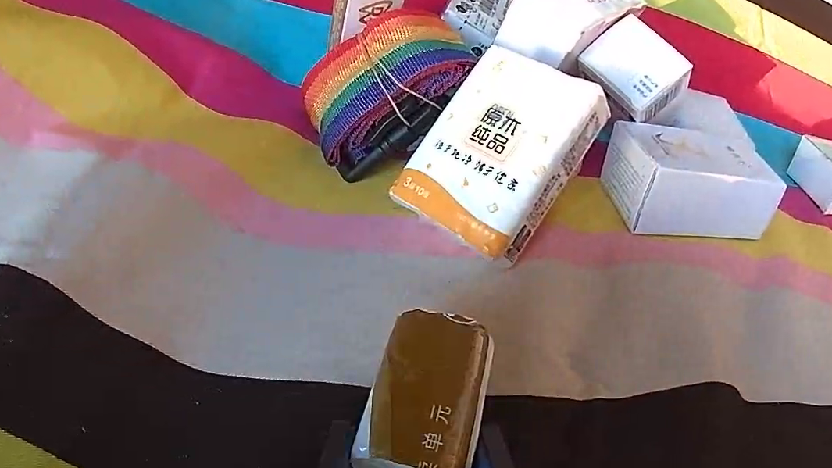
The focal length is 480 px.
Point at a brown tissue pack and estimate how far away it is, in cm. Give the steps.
Position in the image: (428, 404)
Edges: (369, 393), (480, 422)
Apparent size = sqrt((480 - 369)^2 + (422 - 393)^2) = 115 px
Physical size ≈ 2.6 cm
Depth = focal length * physical size / apparent size = 480 * 2.6 / 115 = 10.9 cm
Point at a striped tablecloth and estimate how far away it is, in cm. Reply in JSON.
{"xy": [30, 240], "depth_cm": 11.3}
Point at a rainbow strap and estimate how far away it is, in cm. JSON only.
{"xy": [381, 83], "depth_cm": 17.9}
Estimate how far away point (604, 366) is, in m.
0.144
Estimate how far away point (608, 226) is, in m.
0.194
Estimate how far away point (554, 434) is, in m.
0.129
